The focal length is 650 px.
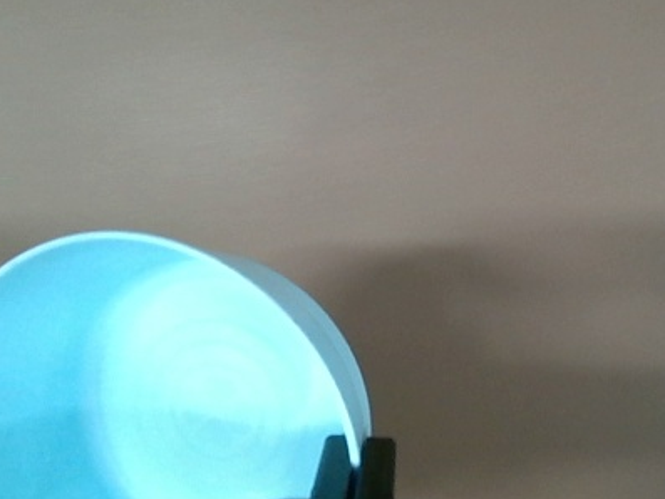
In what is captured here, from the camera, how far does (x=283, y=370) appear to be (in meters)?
0.197

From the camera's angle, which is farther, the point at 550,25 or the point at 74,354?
the point at 550,25

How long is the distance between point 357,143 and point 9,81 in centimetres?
16.6

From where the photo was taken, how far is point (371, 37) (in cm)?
27.8

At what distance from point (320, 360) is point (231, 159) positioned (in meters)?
0.170

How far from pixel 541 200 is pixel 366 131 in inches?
3.22

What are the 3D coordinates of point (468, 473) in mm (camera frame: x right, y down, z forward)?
(62, 103, 293)

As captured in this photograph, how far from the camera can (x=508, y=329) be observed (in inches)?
11.03

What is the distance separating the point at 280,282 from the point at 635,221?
17.1cm

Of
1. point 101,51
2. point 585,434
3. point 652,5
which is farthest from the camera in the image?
point 101,51

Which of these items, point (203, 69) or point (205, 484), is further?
point (203, 69)

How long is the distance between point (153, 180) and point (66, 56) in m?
0.069

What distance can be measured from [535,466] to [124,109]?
0.247 m

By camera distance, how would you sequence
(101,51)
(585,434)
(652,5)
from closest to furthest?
(652,5) → (585,434) → (101,51)

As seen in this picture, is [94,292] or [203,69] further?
[203,69]

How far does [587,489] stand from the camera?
28.1 centimetres

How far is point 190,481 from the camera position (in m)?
0.206

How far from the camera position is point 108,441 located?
207 millimetres

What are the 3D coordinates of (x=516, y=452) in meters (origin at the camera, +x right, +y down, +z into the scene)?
(0.083, 0.092, 0.286)

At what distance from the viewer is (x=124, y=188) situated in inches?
12.24

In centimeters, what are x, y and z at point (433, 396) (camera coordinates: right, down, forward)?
(4.6, 6.6, 29.2)

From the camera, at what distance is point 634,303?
0.266 meters

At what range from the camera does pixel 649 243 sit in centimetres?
26.2
